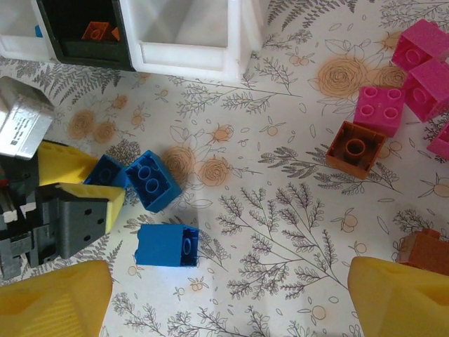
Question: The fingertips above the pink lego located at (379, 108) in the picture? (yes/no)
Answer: No.

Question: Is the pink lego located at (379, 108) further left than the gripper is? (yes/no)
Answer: no

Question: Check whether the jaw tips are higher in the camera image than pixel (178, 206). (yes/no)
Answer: No.

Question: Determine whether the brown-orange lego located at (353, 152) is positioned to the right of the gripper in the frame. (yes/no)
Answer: yes

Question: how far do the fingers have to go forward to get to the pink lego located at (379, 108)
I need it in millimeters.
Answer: 134 millimeters forward.

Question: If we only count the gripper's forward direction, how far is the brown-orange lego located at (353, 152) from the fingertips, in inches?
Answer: The brown-orange lego located at (353, 152): 5 inches.

